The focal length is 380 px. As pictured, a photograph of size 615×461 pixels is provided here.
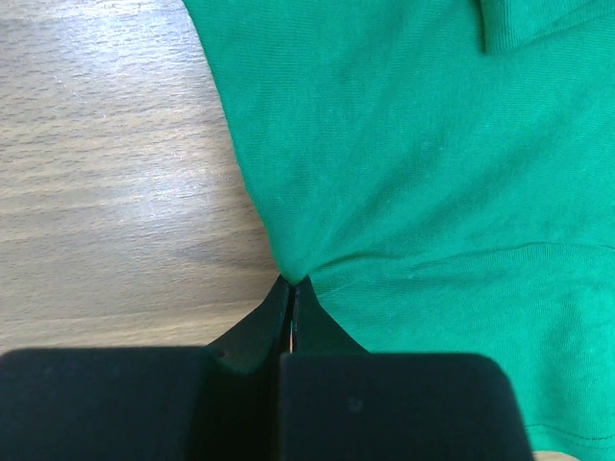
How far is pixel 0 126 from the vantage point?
0.12 meters

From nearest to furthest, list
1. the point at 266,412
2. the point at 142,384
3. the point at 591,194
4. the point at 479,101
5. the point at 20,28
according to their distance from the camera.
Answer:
the point at 142,384, the point at 266,412, the point at 20,28, the point at 479,101, the point at 591,194

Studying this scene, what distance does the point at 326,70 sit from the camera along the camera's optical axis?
0.384 ft

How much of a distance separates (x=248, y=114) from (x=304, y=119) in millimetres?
18

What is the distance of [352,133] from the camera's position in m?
0.13

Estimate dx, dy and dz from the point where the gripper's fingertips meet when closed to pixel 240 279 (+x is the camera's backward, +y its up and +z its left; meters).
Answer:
(-0.001, 0.001, 0.021)

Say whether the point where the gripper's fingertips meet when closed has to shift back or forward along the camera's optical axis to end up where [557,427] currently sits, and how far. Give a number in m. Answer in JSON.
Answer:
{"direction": "forward", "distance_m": 0.048}

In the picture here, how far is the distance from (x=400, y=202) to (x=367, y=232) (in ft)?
0.05

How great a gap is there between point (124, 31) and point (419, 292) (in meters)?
0.14

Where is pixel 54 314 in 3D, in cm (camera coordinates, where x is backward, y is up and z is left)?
(-14.8, -3.2, 10.2)

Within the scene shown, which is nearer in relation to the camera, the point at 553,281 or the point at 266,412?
the point at 266,412

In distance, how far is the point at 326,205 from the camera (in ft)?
0.45

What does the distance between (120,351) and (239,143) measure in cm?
10.0

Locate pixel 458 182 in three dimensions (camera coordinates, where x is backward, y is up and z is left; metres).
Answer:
(-0.138, 0.019, -0.055)

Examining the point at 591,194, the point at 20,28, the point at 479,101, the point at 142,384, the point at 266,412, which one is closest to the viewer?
the point at 142,384

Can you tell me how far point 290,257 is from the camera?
141 mm

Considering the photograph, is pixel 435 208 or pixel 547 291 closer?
pixel 435 208

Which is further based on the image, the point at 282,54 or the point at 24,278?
the point at 24,278

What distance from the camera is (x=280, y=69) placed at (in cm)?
11.5

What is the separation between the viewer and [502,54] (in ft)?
0.39

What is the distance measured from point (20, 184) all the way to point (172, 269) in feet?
0.19

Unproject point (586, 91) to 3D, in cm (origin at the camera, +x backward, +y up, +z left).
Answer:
(-12.8, 4.9, -9.5)

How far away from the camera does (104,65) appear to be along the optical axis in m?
0.11

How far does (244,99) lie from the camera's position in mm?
118

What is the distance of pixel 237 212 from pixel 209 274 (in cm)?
2.9

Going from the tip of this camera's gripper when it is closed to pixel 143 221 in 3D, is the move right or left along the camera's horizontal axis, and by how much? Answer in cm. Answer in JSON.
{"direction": "left", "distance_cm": 5.3}

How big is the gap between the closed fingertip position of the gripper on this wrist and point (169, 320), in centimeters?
5.5
